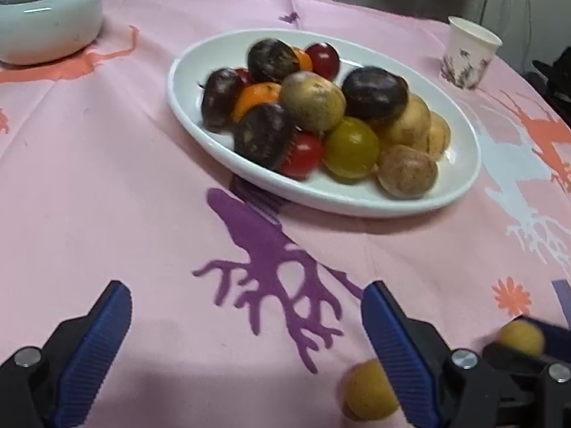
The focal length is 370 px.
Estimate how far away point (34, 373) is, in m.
0.065
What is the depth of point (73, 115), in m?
0.256
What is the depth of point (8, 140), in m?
0.228
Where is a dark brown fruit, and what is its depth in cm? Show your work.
Location: (266, 131)
Edge pixels: (241, 120), (291, 145)
Apparent size = sqrt((291 - 241)^2 + (145 - 120)^2) = 56 px
True size: about 3.2 cm
Distance from the camera = focal length * true size / apparent size = 370 * 3.2 / 56 = 21.1 cm
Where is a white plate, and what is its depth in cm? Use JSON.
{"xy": [322, 192], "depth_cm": 18.3}
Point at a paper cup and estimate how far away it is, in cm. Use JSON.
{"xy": [470, 50], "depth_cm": 34.2}
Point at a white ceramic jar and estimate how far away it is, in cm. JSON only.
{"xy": [45, 16], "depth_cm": 28.8}
